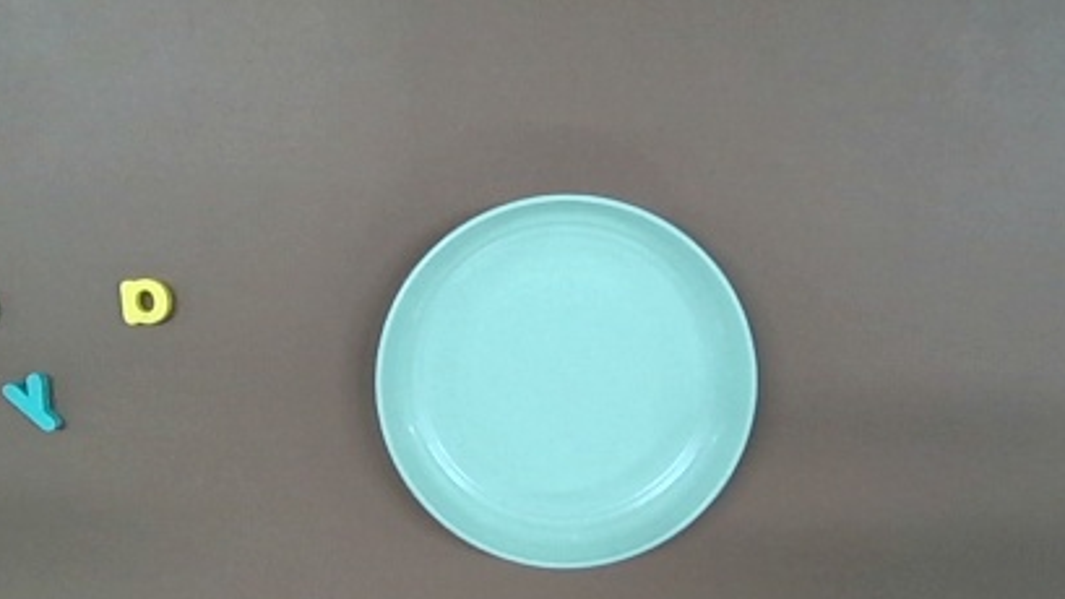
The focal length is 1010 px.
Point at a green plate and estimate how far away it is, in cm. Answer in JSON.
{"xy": [568, 358], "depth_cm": 54.3}
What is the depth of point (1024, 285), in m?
0.54
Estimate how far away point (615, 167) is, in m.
0.53
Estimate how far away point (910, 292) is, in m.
0.54
